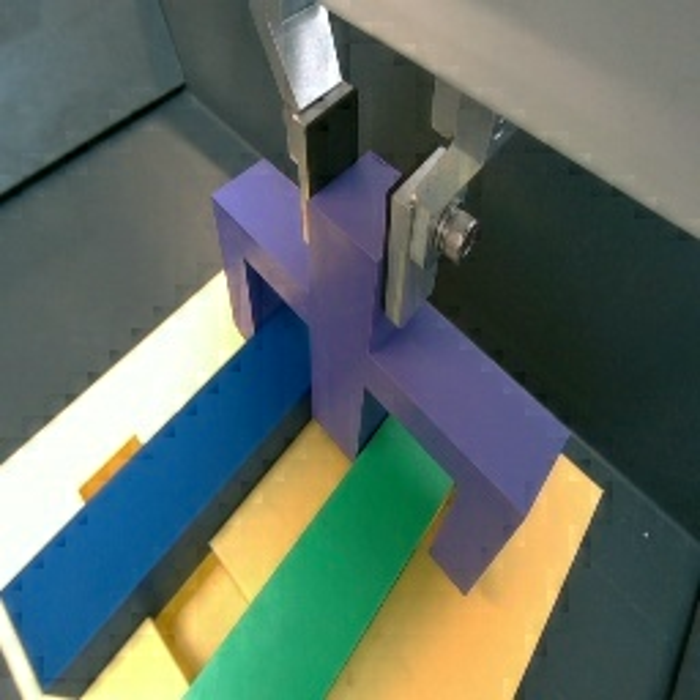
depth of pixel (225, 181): 39 centimetres.
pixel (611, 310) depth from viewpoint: 25 centimetres.
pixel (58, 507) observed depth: 20 centimetres.
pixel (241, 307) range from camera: 22 centimetres.
